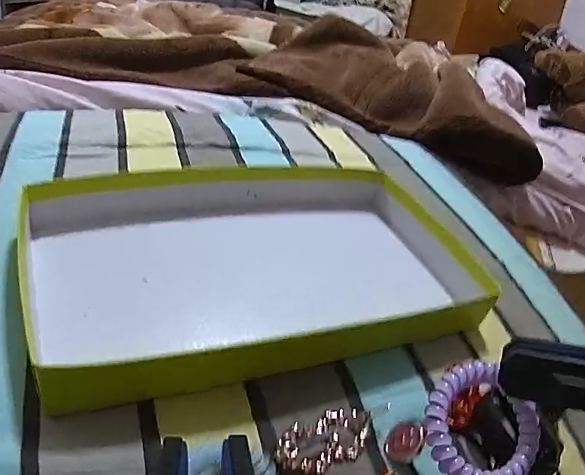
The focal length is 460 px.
Q1. How far does pixel (475, 196) sit from pixel (542, 328)? (in centimetres) No need to be exact. Return JSON.
A1. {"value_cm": 19}

Q2. What's the camera-distance offset of pixel (475, 196) beyond pixel (94, 294)? (in centimetres) No need to be exact. Return JSON.
A2. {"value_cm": 25}

Q3. Which lies at the greater depth: pixel (542, 328) or pixel (263, 8)? Return JSON.
A3. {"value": "pixel (263, 8)"}

Q4. At what distance from the camera does pixel (338, 187) appear? (in centimetres) No need to be exact. Return JSON.
A4. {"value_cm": 37}

Q5. Need depth of pixel (311, 236) from the camera. (in centimetres) No need to be exact. Return JSON.
A5. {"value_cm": 33}

Q6. What depth does the camera see pixel (468, 168) at? (in centimetres) No need to be exact. Return JSON.
A6. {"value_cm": 73}

Q7. how far apart pixel (263, 8) and pixel (94, 294)
(in centimetres) No need to be exact. Return JSON.
A7. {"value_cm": 243}

